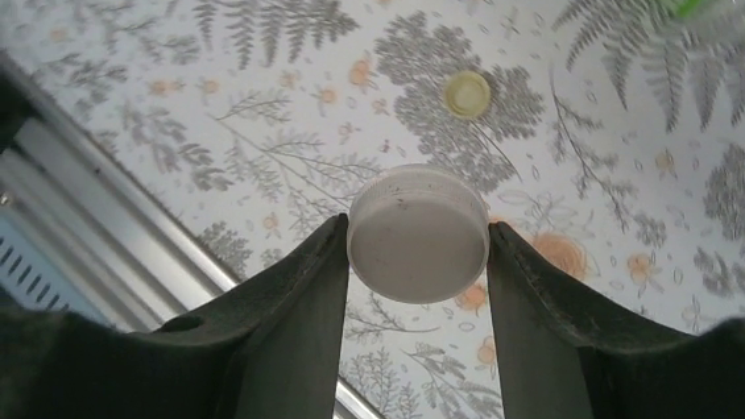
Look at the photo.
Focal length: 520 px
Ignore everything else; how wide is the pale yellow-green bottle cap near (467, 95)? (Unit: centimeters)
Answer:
2.9 cm
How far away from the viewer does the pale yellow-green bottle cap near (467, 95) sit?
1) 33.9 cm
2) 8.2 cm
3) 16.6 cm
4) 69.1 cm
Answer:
1
